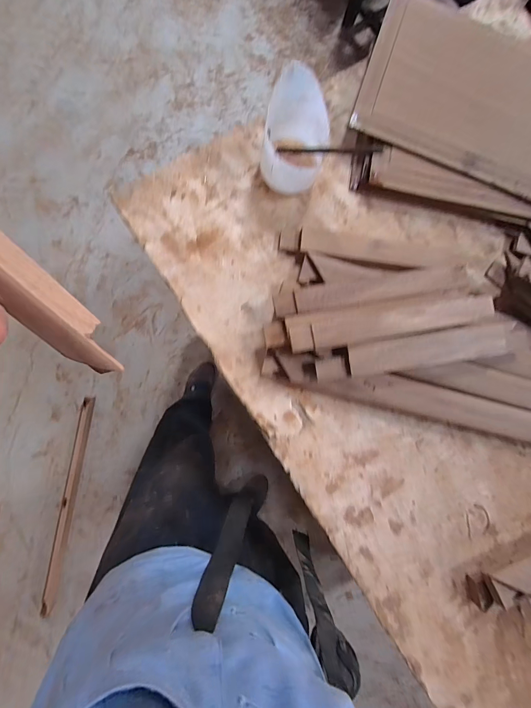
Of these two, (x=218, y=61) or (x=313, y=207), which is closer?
(x=313, y=207)

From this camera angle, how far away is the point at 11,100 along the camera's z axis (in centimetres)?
118.8

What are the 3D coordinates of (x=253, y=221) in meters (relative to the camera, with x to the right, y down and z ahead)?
(-0.019, -0.211, 0.515)

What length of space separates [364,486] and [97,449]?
3.314 feet

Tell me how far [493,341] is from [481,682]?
1.764 feet

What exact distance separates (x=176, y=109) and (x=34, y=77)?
0.514 meters

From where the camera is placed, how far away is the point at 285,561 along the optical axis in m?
0.653

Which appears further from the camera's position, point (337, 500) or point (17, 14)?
point (17, 14)

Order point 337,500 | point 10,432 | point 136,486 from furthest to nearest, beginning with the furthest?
point 10,432 > point 136,486 > point 337,500

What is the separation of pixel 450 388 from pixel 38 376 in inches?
49.90

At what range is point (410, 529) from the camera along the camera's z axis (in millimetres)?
515

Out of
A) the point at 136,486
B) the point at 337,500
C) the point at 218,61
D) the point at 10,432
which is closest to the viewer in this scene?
the point at 337,500

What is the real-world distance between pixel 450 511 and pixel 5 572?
55.18 inches

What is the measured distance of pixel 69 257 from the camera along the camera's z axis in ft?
3.882

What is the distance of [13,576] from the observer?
1.107 metres

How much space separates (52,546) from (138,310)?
0.861 m

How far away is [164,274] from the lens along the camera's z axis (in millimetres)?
493

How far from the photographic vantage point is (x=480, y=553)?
0.524 metres

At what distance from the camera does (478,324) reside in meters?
0.471

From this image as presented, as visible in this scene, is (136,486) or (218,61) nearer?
(136,486)

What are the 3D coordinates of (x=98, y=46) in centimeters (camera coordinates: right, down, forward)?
(-63.3, -116.3, 122.2)

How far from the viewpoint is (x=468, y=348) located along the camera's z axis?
483mm

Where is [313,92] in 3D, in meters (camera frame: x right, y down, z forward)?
(0.063, -0.347, 0.428)
